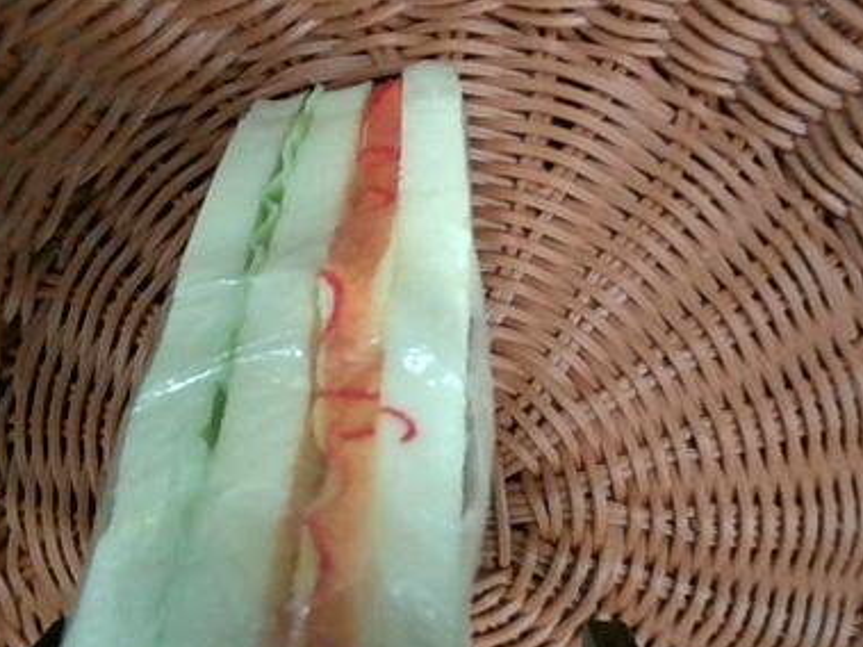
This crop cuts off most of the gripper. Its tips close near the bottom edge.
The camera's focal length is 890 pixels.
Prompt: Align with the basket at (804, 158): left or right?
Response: right

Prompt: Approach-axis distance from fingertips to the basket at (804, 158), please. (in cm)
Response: about 3.8 cm

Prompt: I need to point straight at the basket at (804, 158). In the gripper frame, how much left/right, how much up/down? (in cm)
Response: 9.6 cm to the right, then 9.0 cm up

